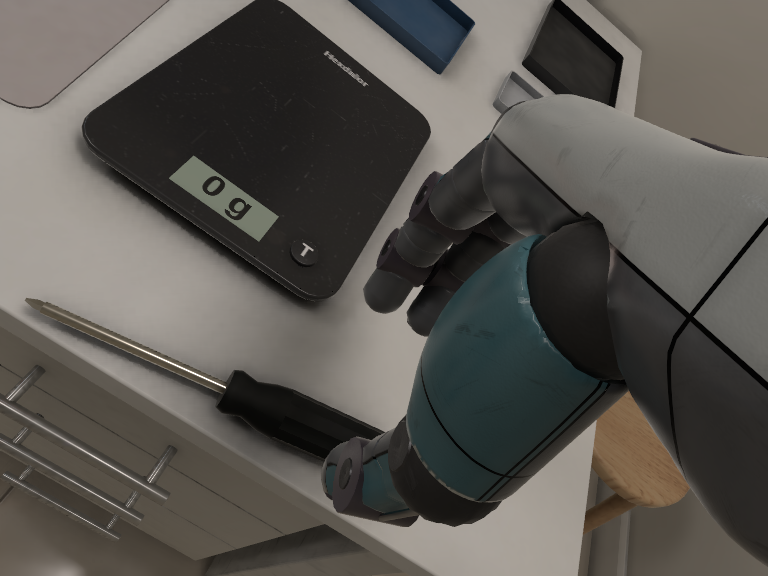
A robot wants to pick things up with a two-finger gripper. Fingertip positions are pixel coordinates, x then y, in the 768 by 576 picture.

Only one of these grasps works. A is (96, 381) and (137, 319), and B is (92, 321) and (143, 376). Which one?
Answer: A

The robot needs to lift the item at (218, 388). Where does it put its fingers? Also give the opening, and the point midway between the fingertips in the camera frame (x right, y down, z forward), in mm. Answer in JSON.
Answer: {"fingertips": [[113, 379], [143, 330]], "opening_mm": 29, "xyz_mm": [-124, 32, 261]}

